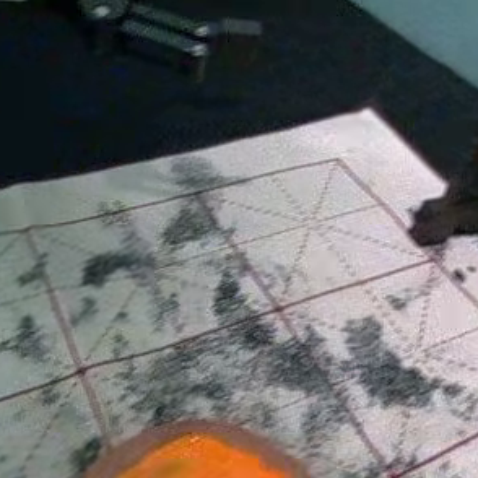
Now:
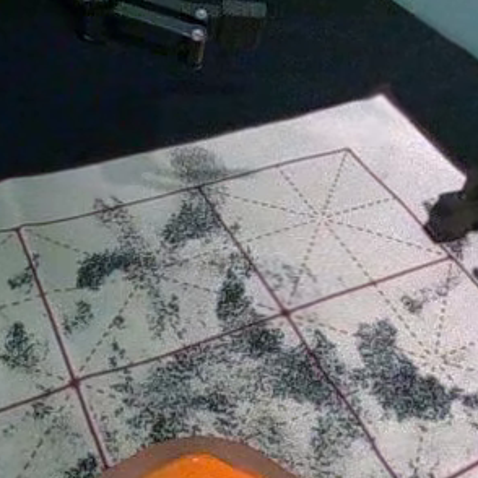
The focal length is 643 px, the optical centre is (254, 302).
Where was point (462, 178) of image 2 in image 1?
[443, 185]
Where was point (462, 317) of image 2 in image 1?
[443, 315]
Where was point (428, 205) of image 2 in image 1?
[412, 211]
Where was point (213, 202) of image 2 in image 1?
[210, 207]
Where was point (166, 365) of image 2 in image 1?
[166, 356]
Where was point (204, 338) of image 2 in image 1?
[202, 332]
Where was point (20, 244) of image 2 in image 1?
[28, 244]
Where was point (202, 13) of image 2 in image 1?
[202, 31]
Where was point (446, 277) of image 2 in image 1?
[428, 278]
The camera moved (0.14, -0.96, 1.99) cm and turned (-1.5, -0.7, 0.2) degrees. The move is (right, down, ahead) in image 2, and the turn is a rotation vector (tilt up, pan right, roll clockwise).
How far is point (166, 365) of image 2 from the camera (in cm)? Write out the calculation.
Same point in image 1: (166, 356)
Lens distortion: small
Corrected for the turn = (166, 356) rotated by (1.5, 0.7, -0.2) degrees = (174, 339)
Parallax in y = 339 - 365 = -26 px
Pixels from centre = 339 - 302 = 37 px
Depth = (focal length · move down - pixels from centre · move ahead) / parallax = (643 · (-0.96) - 37 · 1.99) / (-26) = (-617.28 - 73.63) / (-26) = -690.91 / (-26) = 26.6 cm
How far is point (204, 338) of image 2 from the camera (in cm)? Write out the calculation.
Same point in image 1: (202, 332)
Lens distortion: small
Corrected for the turn = (202, 332) rotated by (1.5, 0.7, -0.2) degrees = (210, 315)
Parallax in y = 315 - 338 = -23 px
Pixels from centre = 315 - 302 = 13 px
Depth = (focal length · move down - pixels from centre · move ahead) / parallax = (643 · (-0.96) - 13 · 1.99) / (-23) = (-617.28 - 25.87) / (-23) = -643.15 / (-23) = 28.0 cm
